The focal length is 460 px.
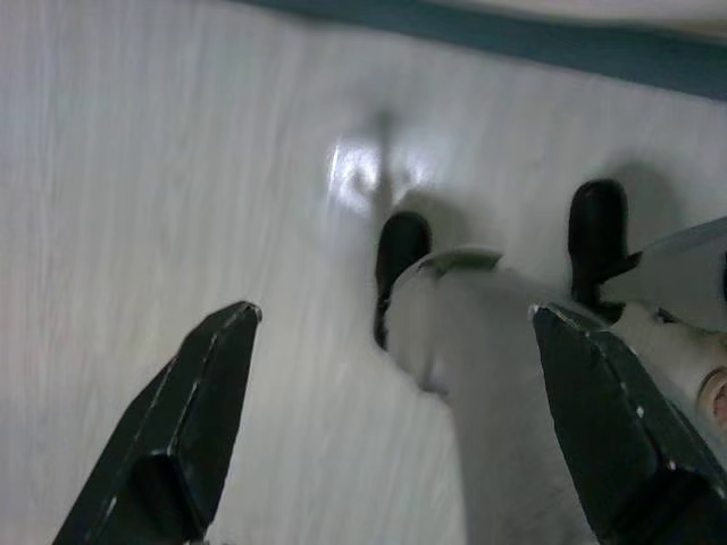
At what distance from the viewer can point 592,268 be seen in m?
0.54

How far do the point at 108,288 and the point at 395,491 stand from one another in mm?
516

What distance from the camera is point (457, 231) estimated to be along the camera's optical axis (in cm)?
61.3

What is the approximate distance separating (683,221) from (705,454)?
0.66 m

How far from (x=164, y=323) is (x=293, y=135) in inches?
12.61

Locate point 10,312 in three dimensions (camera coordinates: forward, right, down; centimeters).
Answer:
(66.6, -51.7, 6.2)

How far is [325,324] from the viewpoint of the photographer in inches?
25.52

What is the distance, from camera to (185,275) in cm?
63.9

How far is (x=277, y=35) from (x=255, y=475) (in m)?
0.62

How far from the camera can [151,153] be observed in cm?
61.0

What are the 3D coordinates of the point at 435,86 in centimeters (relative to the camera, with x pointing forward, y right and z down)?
(57.9, 8.6, -23.1)

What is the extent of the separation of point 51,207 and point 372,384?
1.675 feet

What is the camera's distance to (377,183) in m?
0.61

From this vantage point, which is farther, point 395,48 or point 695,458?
point 395,48

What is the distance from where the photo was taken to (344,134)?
596 millimetres

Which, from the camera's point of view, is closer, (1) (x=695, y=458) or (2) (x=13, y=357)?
(1) (x=695, y=458)

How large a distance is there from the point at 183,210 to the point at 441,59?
1.275ft

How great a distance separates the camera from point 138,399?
74 millimetres

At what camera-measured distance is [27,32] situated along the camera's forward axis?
591 millimetres

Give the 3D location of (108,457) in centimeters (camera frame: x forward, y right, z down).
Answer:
(6.5, -3.7, 2.7)

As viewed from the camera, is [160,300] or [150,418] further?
[160,300]
